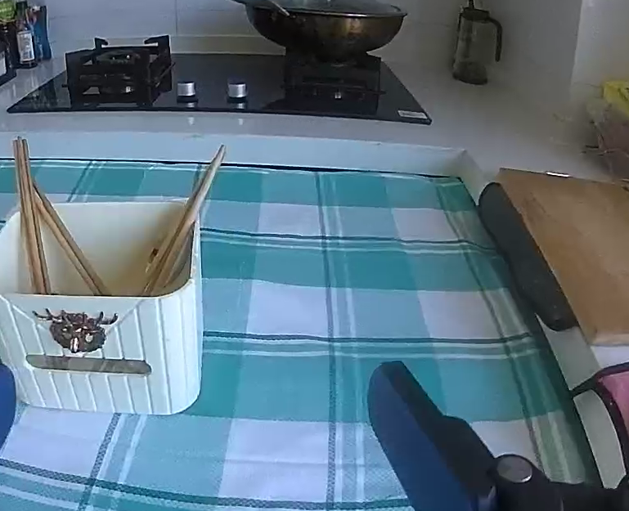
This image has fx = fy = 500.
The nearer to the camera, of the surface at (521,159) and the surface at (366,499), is the surface at (366,499).
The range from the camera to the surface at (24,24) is 98.0 cm.
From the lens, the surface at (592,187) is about 62.1 cm away.
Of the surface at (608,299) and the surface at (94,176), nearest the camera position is the surface at (608,299).
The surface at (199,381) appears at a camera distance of 38.6 cm.
